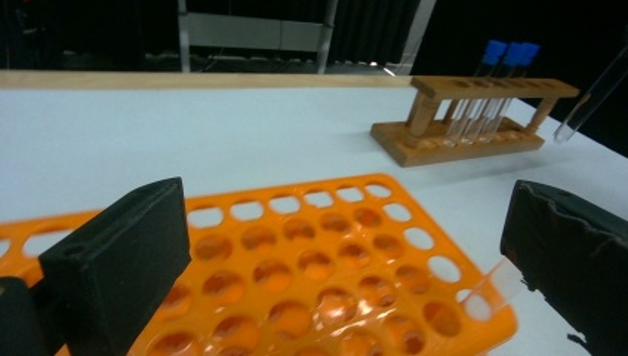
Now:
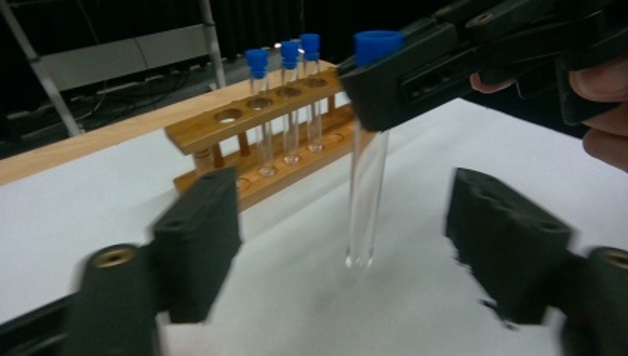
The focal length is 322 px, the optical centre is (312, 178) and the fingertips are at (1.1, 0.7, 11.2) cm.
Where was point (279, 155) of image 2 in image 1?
[462, 134]
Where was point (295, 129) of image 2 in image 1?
[481, 119]
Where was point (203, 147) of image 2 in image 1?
[439, 99]
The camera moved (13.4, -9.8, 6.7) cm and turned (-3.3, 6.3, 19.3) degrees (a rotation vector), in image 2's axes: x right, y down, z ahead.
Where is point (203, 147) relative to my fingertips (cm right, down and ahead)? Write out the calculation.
In image 1: (439, 99)
Lens distortion: small
With the camera's turn undone = (439, 99) rotated by (3.3, -6.3, -19.3) degrees = (367, 51)
Disparity in x = 367 - 203 = 164 px
Pixels from centre = 367 - 312 = 55 px
Depth = (focal length × move right - pixels from centre × move ahead) / disparity = (322 × 13.4 - 55 × 6.7) / 164 = (4314.8 - 368.5) / 164 = 3946.3 / 164 = 24.1 cm
Right of the camera = (x - centre x) × depth / focal length = (203 - 312) × 24.1 / 322 = -8.2 cm
Down from the camera = (y - centre y) × depth / focal length = (147 - 178) × 24.1 / 322 = -2.3 cm
Offset = (right, down, depth) - fingertips = (-8.2, -2.3, 24.1) - (1.1, 0.7, 11.2) = (-9.3, -3.0, 12.9) cm
Between the fingers? no
